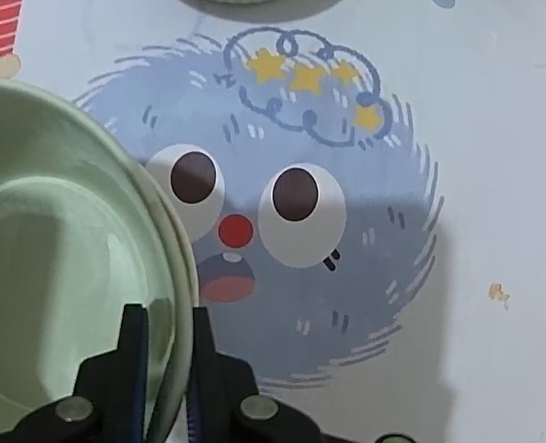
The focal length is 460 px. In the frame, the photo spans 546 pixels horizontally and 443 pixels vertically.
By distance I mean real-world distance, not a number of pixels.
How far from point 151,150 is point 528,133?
193 millimetres

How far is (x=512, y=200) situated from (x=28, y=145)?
214 millimetres

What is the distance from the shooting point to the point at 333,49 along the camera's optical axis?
8.16 inches

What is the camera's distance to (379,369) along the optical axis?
19.9 cm

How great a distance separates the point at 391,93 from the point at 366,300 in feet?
0.315

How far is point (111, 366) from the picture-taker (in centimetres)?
8.9

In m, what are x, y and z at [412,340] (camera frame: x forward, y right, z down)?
(0.200, 0.067, 0.054)

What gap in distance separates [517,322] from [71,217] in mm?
209

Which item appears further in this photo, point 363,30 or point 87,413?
point 363,30

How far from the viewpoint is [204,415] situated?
8.0cm

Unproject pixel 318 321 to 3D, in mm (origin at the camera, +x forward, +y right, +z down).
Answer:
(199, 21, 44)

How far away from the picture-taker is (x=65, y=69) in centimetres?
20.1

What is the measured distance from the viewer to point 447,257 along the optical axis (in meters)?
0.204

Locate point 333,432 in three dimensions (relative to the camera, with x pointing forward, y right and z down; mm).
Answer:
(196, 32, 97)

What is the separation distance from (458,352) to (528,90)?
0.137 metres

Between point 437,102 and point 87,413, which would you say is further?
point 437,102

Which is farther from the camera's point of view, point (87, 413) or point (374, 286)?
point (374, 286)

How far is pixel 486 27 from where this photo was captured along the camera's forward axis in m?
0.214

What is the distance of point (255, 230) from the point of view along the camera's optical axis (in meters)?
0.200

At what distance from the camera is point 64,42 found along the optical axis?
202mm
